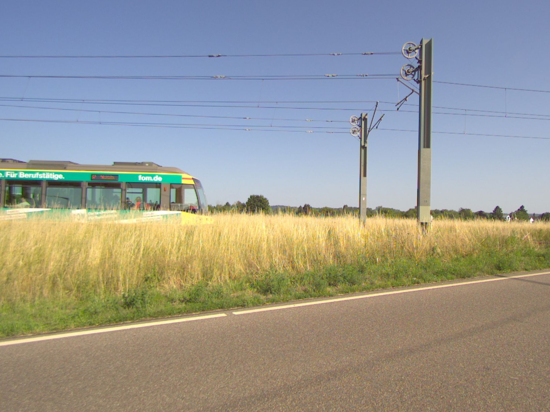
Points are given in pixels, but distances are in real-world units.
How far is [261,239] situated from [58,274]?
3.78m

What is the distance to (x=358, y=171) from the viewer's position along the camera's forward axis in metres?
21.5

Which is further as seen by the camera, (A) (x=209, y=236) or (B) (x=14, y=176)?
(B) (x=14, y=176)

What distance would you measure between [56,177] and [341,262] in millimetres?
15335

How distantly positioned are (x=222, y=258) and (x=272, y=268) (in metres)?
1.10

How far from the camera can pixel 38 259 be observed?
6.77 m

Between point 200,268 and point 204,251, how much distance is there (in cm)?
58

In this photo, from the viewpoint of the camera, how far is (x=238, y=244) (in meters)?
8.16

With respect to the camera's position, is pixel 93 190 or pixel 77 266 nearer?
pixel 77 266

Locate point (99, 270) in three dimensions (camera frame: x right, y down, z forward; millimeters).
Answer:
(-3191, 1131, 6808)

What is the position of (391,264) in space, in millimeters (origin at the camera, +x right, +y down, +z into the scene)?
(2695, 1302, 8079)

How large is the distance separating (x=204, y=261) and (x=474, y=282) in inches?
222

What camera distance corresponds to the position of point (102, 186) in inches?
685

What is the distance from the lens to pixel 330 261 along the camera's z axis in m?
8.15

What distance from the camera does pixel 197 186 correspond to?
64.7ft

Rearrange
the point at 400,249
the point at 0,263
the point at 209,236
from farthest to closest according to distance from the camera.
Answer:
the point at 400,249, the point at 209,236, the point at 0,263

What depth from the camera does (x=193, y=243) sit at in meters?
7.78

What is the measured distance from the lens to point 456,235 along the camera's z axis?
425 inches

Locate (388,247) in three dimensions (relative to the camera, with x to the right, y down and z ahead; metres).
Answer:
(2.98, 1.04, 9.19)

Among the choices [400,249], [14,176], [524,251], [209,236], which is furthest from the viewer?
[14,176]

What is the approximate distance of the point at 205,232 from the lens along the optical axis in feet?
29.3

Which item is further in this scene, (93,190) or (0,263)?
(93,190)

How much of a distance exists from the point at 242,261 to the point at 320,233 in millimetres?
2359
